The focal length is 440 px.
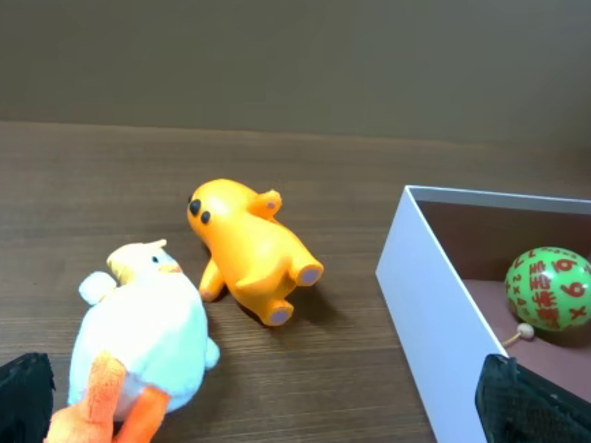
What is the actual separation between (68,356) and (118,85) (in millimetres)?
379

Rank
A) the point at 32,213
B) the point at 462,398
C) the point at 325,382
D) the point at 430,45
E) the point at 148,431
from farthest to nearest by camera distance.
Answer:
the point at 430,45, the point at 32,213, the point at 325,382, the point at 462,398, the point at 148,431

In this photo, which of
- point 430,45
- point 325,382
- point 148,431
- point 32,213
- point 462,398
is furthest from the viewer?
point 430,45

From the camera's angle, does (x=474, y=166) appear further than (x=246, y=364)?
Yes

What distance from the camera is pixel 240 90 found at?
0.584 metres

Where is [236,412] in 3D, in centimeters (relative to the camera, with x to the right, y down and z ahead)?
(-3.6, 11.7, 26.9)

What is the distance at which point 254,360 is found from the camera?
302mm

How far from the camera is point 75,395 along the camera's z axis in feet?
0.683

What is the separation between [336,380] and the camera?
0.300m

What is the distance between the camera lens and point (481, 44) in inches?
24.36

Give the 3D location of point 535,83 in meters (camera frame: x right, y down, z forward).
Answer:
(0.354, -0.204, 0.674)

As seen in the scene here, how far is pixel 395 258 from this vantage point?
356mm

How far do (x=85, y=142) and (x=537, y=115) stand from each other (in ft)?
2.168

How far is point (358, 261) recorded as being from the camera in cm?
41.3

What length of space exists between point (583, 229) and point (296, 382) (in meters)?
0.277

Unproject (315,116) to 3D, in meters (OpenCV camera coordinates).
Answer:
(0.028, -0.148, 0.628)

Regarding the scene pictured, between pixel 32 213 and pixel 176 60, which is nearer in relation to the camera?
pixel 32 213

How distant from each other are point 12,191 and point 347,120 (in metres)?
0.434

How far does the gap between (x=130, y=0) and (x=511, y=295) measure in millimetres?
495

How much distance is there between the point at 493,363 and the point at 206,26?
0.531m

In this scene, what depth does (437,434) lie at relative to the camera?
0.271 meters

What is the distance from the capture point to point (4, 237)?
0.363m

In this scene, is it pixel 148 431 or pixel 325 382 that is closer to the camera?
pixel 148 431
